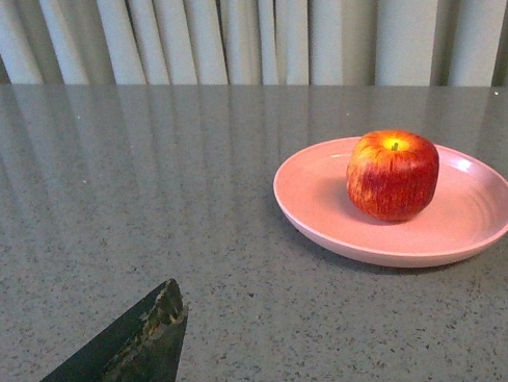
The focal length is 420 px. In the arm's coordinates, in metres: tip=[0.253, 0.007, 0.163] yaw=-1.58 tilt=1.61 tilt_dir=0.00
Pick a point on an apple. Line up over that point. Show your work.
Apple: pixel (393, 162)
Going straight down, the gripper lands: below the picture
Error right in the picture ~ 0.050 m
Error up in the picture ~ 0.192 m
Picture right, in the arm's axes = (cos(yaw), sin(yaw)) = (cos(-1.58), sin(-1.58)) = (-0.009, -1.000)
Picture up, in the arm's axes = (-sin(yaw), cos(yaw)) = (1.000, -0.009)
Move = error right * picture right + error up * picture up = 0.050 * (-0.009, -1.000) + 0.192 * (1.000, -0.009) = (0.192, -0.052) m
New position = tip + move = (0.253, 0.007) + (0.192, -0.052) = (0.445, -0.045) m
Distance to move = sqrt(0.192**2 + (-0.052)**2) = 0.199 m
Already lined up (within 0.02 m)? 0.199 >= 0.02, so no
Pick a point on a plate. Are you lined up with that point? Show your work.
Plate: pixel (472, 211)
Going straight down, the gripper lands: below the picture
Error right in the picture ~ 0.126 m
Error up in the picture ~ 0.219 m
Picture right, in the arm's axes = (cos(yaw), sin(yaw)) = (cos(-1.58), sin(-1.58)) = (-0.009, -1.000)
Picture up, in the arm's axes = (-sin(yaw), cos(yaw)) = (1.000, -0.009)
Move = error right * picture right + error up * picture up = 0.126 * (-0.009, -1.000) + 0.219 * (1.000, -0.009) = (0.218, -0.128) m
New position = tip + move = (0.253, 0.007) + (0.218, -0.128) = (0.471, -0.121) m
Distance to move = sqrt(0.218**2 + (-0.128)**2) = 0.253 m
Lined up (within 0.02 m)? 0.253 >= 0.02, so no
